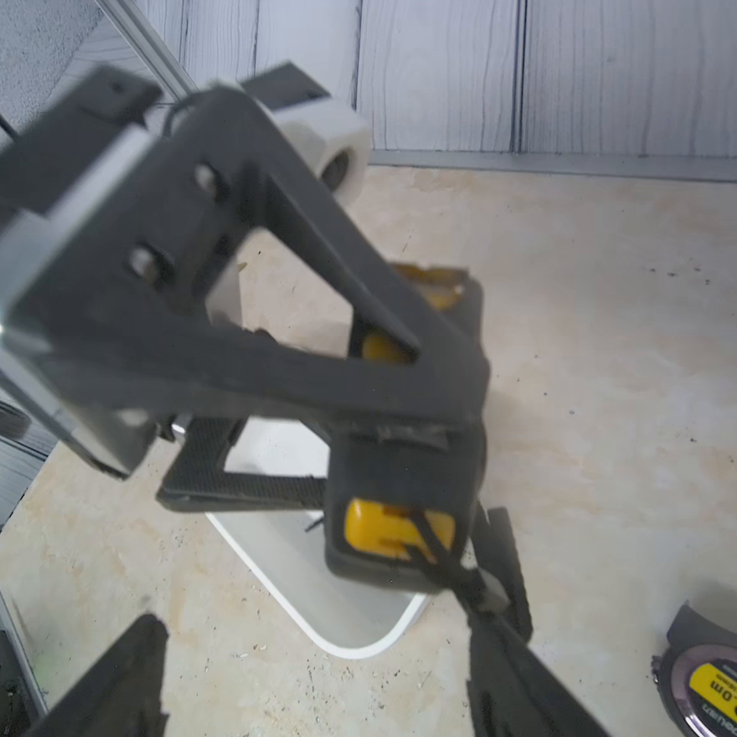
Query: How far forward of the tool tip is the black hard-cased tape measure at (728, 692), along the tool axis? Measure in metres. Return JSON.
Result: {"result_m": 0.066}
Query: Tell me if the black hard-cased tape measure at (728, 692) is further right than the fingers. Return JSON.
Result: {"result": true}
